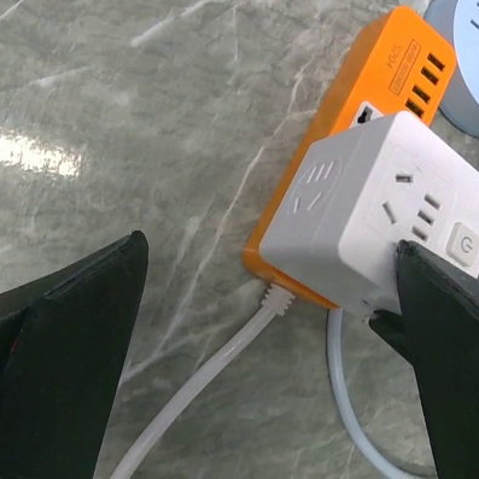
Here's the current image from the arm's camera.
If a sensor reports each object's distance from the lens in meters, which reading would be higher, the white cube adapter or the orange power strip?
the orange power strip

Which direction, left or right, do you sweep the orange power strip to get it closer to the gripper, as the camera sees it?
left

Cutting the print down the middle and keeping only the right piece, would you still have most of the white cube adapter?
yes

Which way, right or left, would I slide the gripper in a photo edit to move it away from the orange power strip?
left

